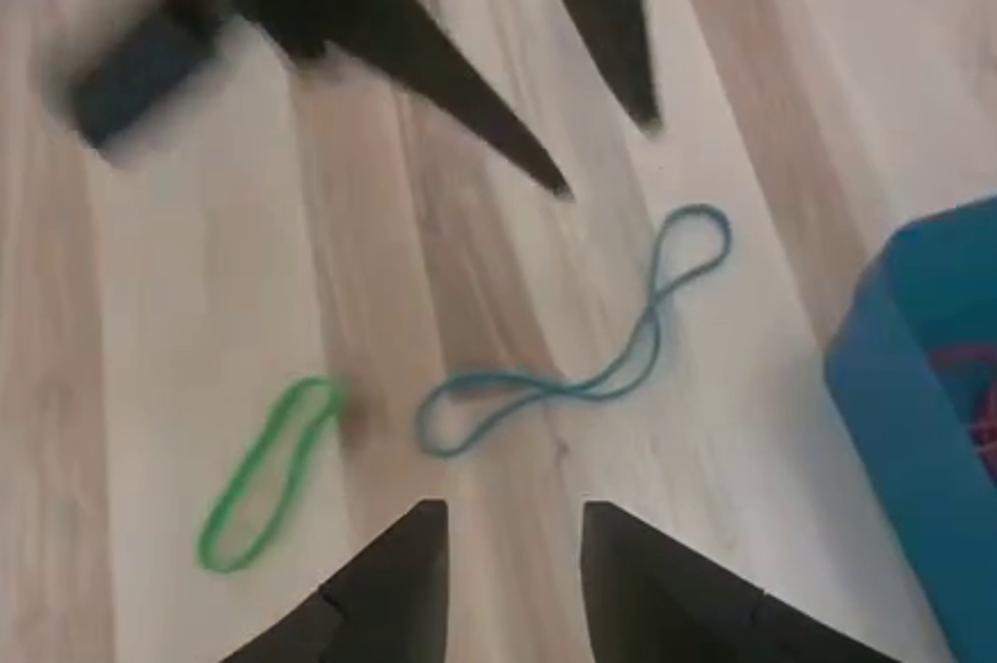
How far away along the pointing direction is the teal bin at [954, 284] from the gripper fingertips (mm)?
140 mm in the pointing direction.
Quick one: lateral offset from the jaws to the teal bin (mm)?
About 154 mm right.
For the gripper to line up with the teal bin, what vertical move in the gripper's own frame is needed (mm)?
Offset is 8 mm up.
